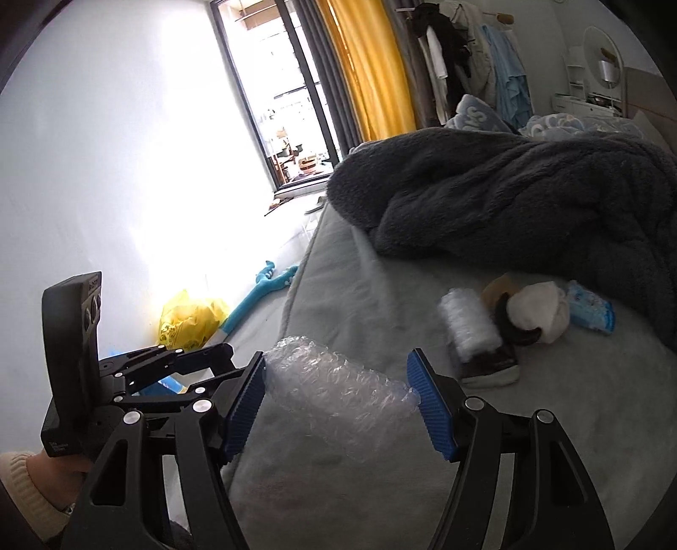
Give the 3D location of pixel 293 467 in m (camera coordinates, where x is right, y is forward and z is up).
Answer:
(-0.034, 0.159, -0.137)

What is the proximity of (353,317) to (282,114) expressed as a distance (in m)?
3.044

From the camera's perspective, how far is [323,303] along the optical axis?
0.302 metres

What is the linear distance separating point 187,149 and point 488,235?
1.618 m

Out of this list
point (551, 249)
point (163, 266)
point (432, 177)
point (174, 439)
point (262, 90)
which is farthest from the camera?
point (262, 90)

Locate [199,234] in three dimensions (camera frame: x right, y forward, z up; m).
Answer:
(-0.787, 1.305, 0.286)

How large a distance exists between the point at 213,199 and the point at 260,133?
0.982 meters

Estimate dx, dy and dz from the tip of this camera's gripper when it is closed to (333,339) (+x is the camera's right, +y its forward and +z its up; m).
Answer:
(-0.006, 0.125, -0.017)

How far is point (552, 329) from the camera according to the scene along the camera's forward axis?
0.533ft

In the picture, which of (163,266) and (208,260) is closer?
(163,266)

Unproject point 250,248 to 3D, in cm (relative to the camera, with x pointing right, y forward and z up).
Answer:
(-56.9, 161.9, 23.8)

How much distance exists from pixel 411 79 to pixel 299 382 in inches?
80.07

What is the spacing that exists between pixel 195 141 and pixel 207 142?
0.123 m

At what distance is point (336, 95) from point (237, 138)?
857mm

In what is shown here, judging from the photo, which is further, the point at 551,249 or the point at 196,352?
the point at 551,249

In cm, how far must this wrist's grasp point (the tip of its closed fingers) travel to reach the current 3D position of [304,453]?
10.2

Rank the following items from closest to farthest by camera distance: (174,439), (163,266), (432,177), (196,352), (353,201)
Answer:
(174,439)
(196,352)
(432,177)
(353,201)
(163,266)

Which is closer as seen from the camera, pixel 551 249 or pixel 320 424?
pixel 320 424

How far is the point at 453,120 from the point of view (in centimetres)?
57.6

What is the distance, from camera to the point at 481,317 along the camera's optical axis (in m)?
0.178

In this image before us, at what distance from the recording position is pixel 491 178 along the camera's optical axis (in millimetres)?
256

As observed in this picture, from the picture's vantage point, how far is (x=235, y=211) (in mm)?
1683

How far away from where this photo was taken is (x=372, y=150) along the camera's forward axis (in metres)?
0.328

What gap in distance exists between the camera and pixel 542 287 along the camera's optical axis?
19.5 cm

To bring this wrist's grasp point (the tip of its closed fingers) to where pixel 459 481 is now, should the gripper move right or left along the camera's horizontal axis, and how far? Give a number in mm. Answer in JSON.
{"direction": "right", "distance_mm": 28}

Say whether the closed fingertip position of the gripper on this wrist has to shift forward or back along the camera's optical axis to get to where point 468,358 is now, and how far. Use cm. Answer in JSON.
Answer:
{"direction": "forward", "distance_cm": 4.4}

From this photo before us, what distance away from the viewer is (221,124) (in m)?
1.523
